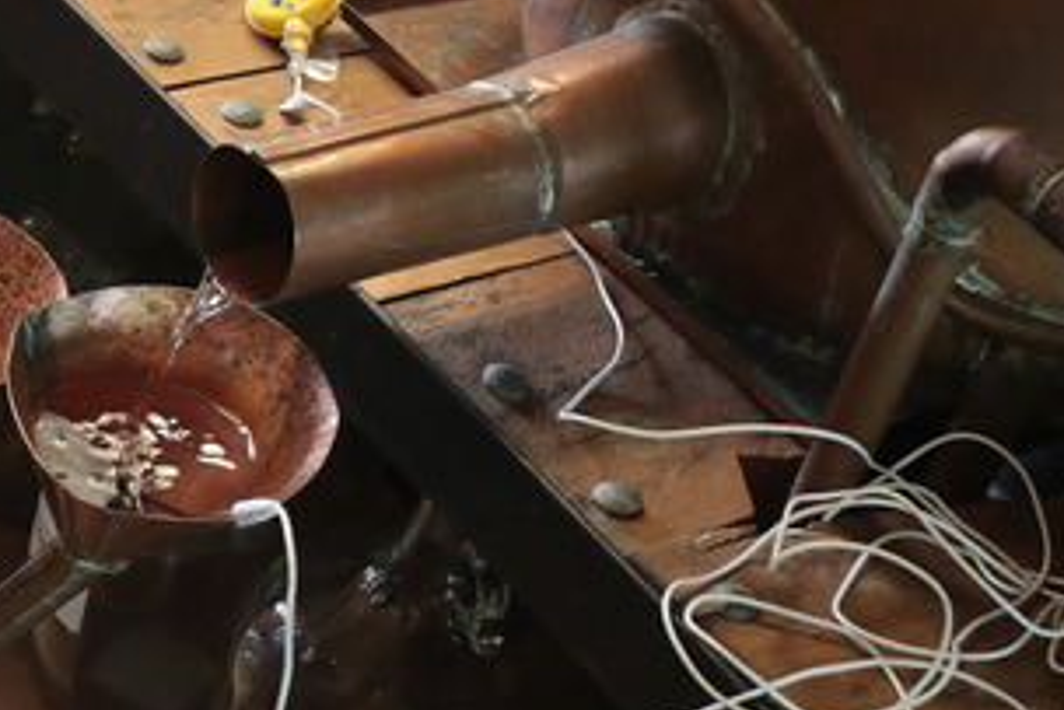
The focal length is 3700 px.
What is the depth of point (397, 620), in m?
2.143
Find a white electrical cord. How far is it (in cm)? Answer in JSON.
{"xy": [880, 652], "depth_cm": 184.6}
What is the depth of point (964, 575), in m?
1.907
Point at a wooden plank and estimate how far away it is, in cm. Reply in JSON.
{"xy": [719, 515], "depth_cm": 192.5}
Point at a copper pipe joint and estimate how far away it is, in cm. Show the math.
Pixel: (474, 162)
Endpoints: (201, 239), (733, 99)
Size in pixels = sqrt((733 - 201)**2 + (239 - 99)**2) = 550 px
Actual size ~ 27.9 cm
Distance from the camera = focal length * actual size / size in pixels = 3700 * 27.9 / 550 = 187.7 cm
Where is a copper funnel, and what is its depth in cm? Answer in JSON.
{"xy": [99, 526], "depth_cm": 165.1}
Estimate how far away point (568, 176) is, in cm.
192.0
